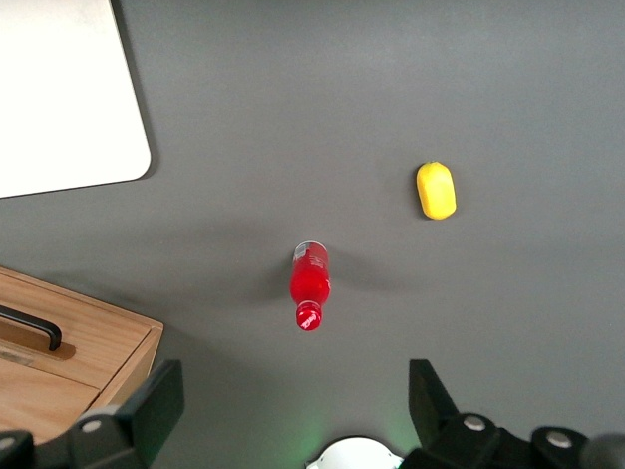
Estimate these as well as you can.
For this image, is the camera closer to the spot at (9, 217) or not, when compared with the bottle located at (310, 286)?
1: Yes
2: No
2
How far away from the viewer does the spot at (401, 403) sit?
1: 67.8 centimetres
2: 139.4 centimetres
1
What's the range from the camera to the spot at (69, 260)?
1: 146.3 centimetres
2: 59.7 centimetres
3: 229.1 centimetres
4: 93.4 centimetres
2
Is the spot at (316, 125) less than 30 centimetres out from the lens?
1: No
2: Yes
1
How far is the spot at (155, 446) from me, looking through this camera?
1: 16.6 centimetres
2: 8.0 centimetres
3: 23.8 centimetres
4: 11.5 centimetres
4
